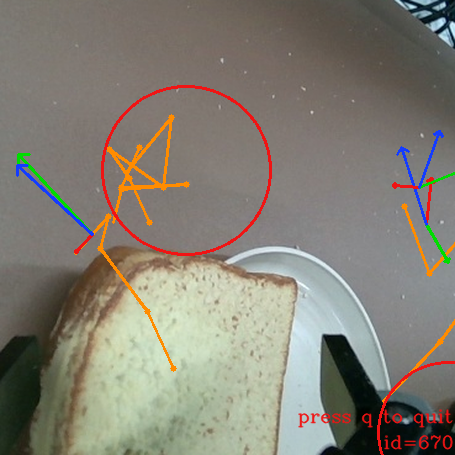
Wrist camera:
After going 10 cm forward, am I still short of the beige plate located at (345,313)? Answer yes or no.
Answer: yes
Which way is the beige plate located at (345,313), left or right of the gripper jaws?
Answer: right
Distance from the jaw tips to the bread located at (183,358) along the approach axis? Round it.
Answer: 1 cm
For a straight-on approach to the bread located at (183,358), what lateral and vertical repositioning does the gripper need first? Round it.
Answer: right 0 cm; down 1 cm
